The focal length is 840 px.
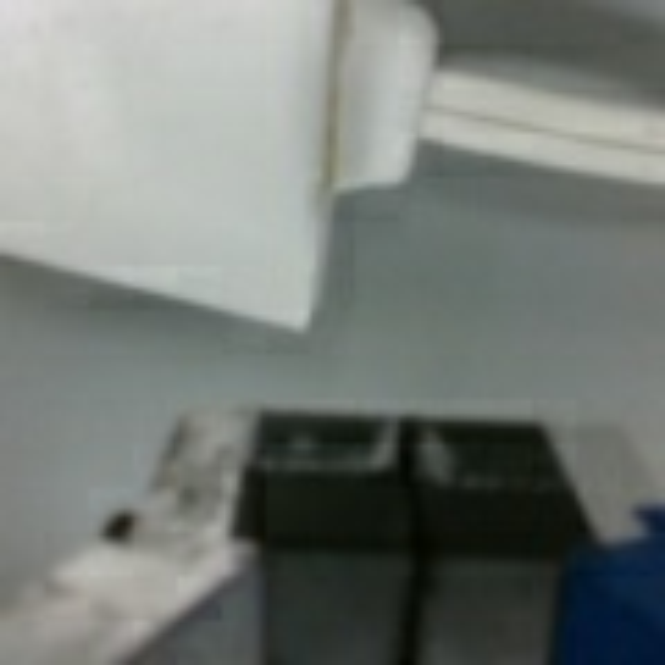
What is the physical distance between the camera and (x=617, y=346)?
0.373 feet

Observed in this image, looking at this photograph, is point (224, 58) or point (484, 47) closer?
point (224, 58)

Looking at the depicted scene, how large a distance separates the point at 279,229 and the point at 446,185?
3.3 cm

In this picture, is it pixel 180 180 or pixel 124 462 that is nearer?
pixel 180 180

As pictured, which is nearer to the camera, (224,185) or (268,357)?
(224,185)

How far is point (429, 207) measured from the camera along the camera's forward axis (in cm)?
10.3

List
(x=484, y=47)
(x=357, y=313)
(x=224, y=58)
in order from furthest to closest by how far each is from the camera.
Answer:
(x=357, y=313) > (x=484, y=47) > (x=224, y=58)

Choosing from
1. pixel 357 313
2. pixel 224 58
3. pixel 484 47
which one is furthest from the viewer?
pixel 357 313

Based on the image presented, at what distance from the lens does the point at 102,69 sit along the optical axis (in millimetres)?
68

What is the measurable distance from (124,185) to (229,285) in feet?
0.04

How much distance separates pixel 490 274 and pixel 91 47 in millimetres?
57

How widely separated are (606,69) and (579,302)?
30 millimetres

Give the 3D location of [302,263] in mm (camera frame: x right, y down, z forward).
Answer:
(-5, -9, 76)

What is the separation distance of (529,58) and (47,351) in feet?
0.25

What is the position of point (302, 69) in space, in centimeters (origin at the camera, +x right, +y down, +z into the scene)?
(-0.5, -2.3, 6.7)

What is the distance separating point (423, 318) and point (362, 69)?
44 millimetres

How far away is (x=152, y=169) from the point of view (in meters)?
0.07

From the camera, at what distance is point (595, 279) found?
10.8 centimetres

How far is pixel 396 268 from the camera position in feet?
0.35

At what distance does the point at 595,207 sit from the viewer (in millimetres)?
102

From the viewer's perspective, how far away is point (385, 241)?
106mm

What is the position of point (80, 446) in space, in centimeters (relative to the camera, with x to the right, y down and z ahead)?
(-4.3, 1.3, 13.0)

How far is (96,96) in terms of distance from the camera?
0.07 meters
